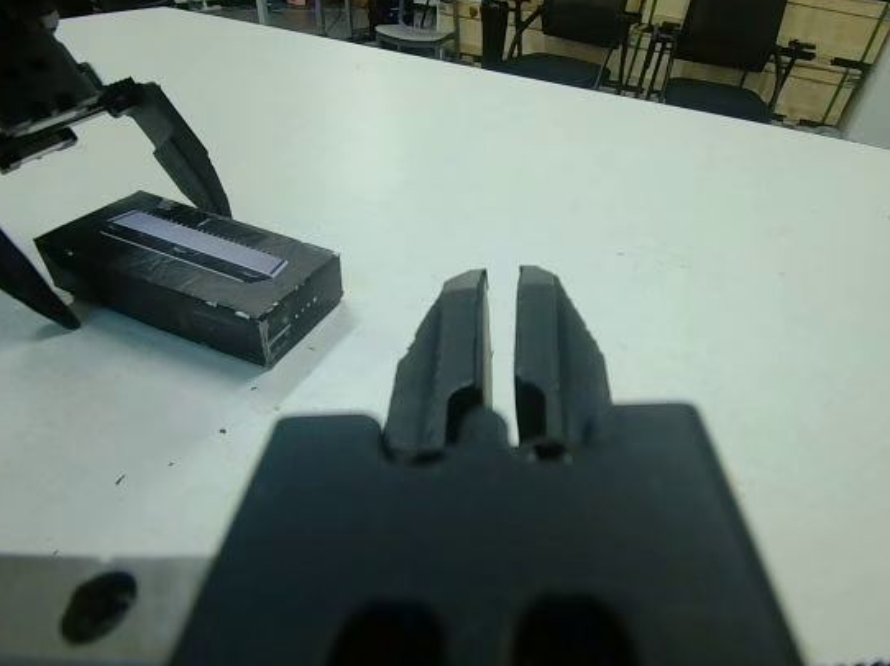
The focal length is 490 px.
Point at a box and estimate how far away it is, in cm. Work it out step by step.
Location: (188, 274)
Opposite edges: (55, 228), (324, 318)
Apparent size = √((324 − 55)² + (318 − 228)²) = 284 px
Real size ≈ 12.7 cm
Distance = focal length × real size ÷ apparent size = 490 × 12.7 ÷ 284 = 21.9 cm
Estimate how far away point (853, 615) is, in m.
0.150
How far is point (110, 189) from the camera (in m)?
0.309
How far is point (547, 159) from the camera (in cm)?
43.4
